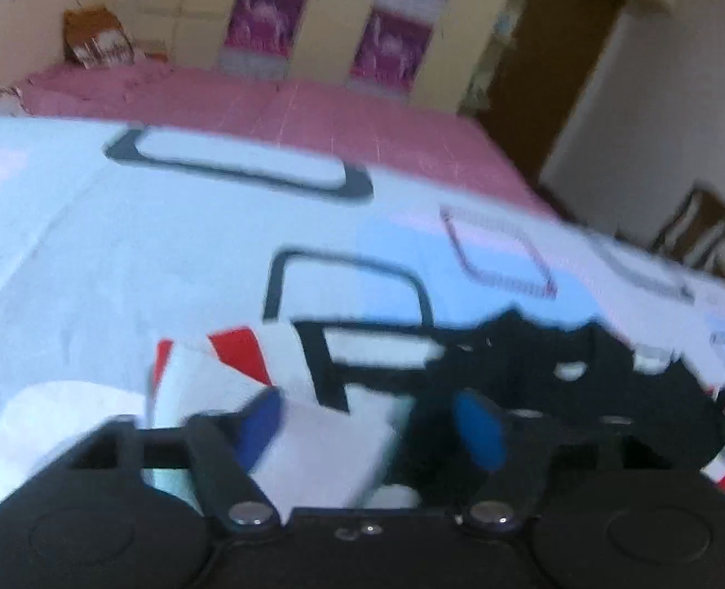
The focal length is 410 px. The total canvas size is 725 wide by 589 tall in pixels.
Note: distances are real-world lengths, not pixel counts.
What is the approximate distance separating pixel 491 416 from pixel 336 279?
163 millimetres

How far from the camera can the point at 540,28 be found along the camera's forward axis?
89.51 inches

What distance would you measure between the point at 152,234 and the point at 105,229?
0.107ft

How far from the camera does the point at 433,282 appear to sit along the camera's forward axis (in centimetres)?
28.7

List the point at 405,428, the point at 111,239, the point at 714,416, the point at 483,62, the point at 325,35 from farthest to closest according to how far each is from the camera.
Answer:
the point at 483,62 > the point at 325,35 > the point at 714,416 > the point at 111,239 > the point at 405,428

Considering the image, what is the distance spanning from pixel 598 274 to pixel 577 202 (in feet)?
9.451

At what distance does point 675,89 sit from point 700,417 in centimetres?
286.4

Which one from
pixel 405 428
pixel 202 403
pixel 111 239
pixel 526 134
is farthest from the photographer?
pixel 526 134

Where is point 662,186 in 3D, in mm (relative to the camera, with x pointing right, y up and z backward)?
(1926, 705, -2047)

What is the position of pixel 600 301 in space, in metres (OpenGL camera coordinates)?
(0.236, -0.007, -0.359)

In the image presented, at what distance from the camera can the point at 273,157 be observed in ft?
1.186

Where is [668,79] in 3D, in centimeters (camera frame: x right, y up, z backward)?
(208.7, 149.0, -193.0)

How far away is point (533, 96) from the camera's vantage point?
2649mm

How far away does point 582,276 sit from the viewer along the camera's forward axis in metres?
0.387

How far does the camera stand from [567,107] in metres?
2.739

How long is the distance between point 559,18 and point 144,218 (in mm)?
3197

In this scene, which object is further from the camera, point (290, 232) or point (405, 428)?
point (290, 232)

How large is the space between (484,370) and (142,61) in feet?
5.949

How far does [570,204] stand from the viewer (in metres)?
2.890

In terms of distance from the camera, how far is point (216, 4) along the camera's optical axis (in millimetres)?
1662

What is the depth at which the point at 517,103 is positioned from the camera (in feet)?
8.785

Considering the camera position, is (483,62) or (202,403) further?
(483,62)

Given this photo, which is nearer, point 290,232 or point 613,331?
point 290,232
